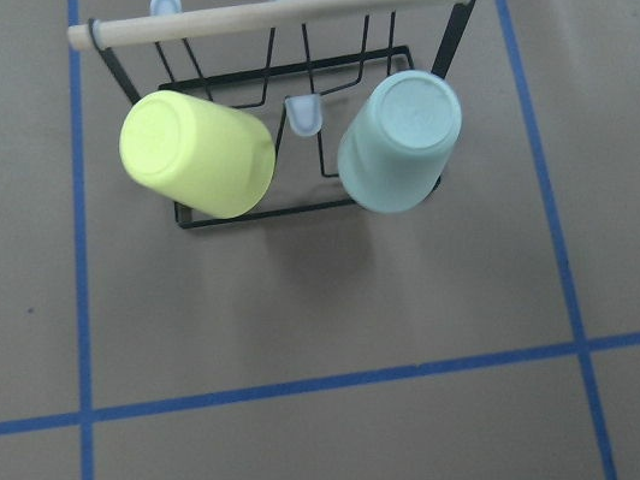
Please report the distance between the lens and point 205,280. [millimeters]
It's roughly 470 mm from the lens.
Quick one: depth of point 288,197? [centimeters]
I'd say 48.7 cm.
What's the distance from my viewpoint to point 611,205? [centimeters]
It's 49.0 cm away.
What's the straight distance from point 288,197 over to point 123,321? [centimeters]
About 17.5 cm.
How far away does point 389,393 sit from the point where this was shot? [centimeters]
45.1 cm.
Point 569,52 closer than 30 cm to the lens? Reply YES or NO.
NO
